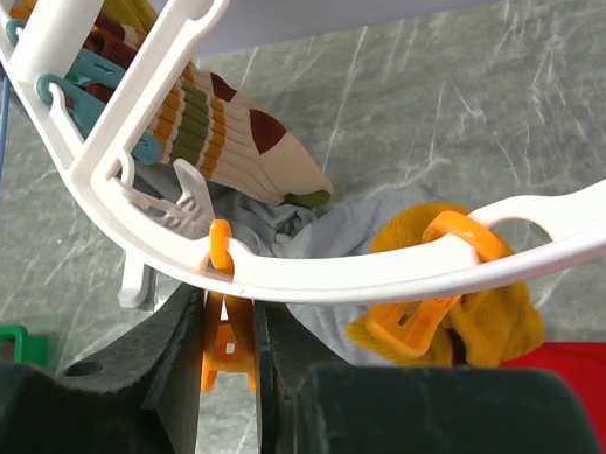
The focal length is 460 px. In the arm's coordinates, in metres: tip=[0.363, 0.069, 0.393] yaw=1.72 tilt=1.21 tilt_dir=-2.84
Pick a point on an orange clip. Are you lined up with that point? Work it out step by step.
Orange clip: pixel (228, 339)
Spot straight below the gripper: (229, 283)
Error right in the picture ≈ 0.005 m
Error up in the picture ≈ -0.019 m
Picture right, in the arm's axes = (cos(yaw), sin(yaw)) = (cos(1.72), sin(1.72)) = (-0.149, 0.989)
Picture up, in the arm's axes = (-sin(yaw), cos(yaw)) = (-0.989, -0.149)
Move = error right · picture right + error up · picture up = 0.005 · (-0.149, 0.989) + (-0.019) · (-0.989, -0.149) = (0.018, 0.008) m
Target = tip + move = (0.363, 0.069) + (0.018, 0.008) = (0.381, 0.077) m
Length of the move = √(0.018² + 0.008²) = 0.01970 m
Lined up (within 0.02 m)? 0.01970 < 0.02, so yes
